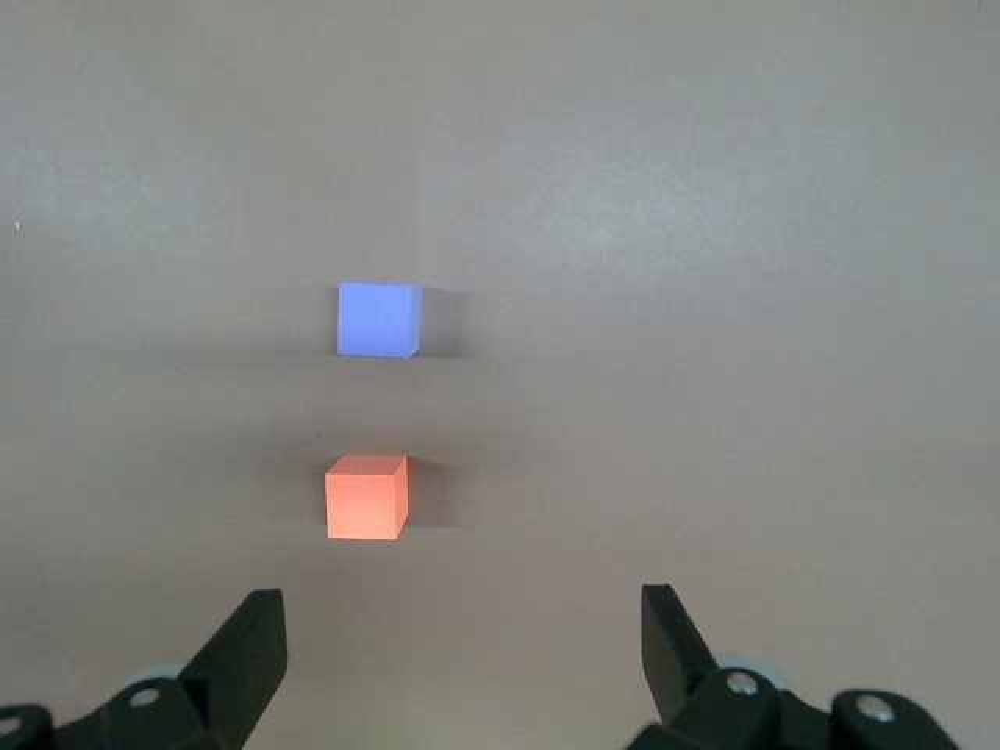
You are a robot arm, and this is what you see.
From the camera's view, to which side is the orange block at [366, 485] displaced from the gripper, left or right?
Left.
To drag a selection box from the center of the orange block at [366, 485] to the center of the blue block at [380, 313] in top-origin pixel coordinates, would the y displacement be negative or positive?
Negative.
